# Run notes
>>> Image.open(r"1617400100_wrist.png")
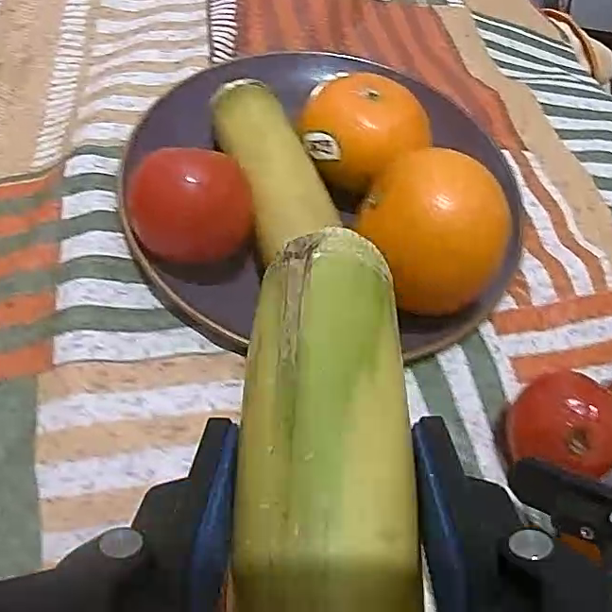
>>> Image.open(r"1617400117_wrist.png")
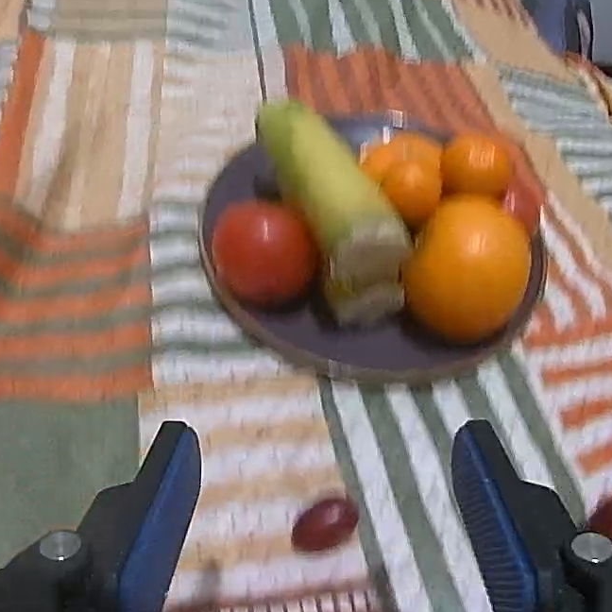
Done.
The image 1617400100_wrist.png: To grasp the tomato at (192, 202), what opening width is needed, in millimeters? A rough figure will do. approx. 49 mm
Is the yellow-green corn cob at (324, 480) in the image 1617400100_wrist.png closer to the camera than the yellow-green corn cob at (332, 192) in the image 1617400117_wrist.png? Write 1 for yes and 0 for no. 1
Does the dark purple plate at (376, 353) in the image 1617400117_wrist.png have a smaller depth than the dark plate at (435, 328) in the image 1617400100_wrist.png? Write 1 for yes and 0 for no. 0
